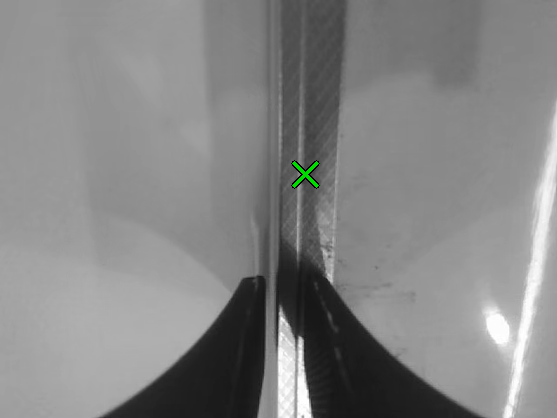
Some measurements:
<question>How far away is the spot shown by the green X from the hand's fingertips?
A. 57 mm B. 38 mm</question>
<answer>B</answer>
